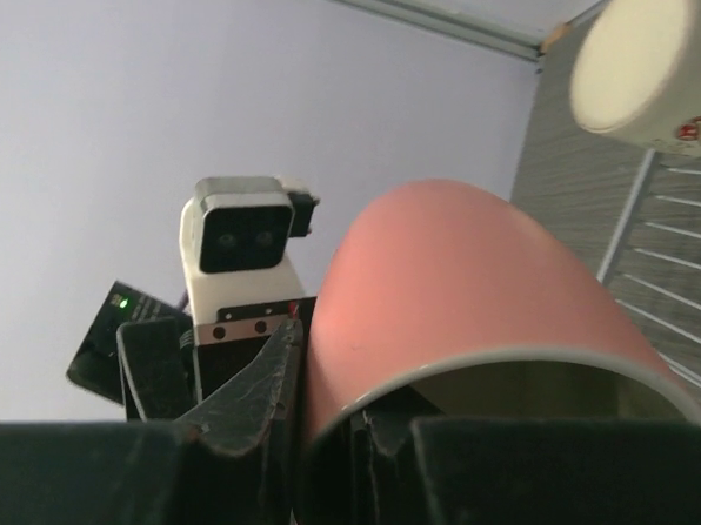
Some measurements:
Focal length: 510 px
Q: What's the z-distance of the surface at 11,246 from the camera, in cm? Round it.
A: Around 76 cm.
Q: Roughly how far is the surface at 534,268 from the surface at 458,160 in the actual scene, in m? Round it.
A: Around 0.81 m.
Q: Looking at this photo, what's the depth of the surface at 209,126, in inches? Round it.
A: Around 31 in.
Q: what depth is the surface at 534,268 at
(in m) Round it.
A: Around 0.10 m.
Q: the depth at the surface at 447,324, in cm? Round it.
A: Around 8 cm.
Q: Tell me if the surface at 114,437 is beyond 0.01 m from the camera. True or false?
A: True.
